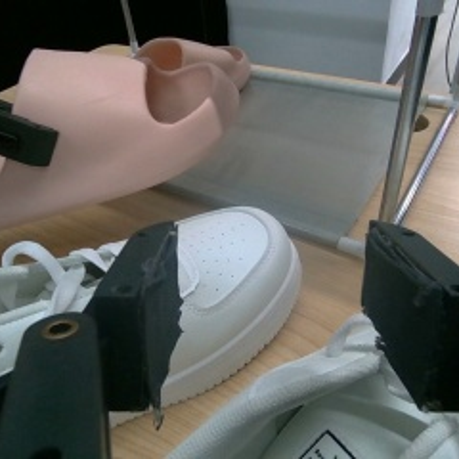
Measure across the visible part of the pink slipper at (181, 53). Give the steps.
Actual span: about 13.1 cm
Edges: (143, 44), (249, 70)
Span in pixels = sqrt((249 - 143)^2 + (70 - 44)^2) = 109 px
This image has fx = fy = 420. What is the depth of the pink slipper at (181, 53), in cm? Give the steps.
Distance from the camera = focal length * actual span / span in pixels = 420 * 13.1 / 109 = 50.5 cm
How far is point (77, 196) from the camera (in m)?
0.262
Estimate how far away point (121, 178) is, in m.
0.264
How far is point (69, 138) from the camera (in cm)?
24.6
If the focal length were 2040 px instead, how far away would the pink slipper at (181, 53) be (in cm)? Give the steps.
Distance from the camera = focal length * actual span / span in pixels = 2040 * 13.1 / 109 = 245.2 cm
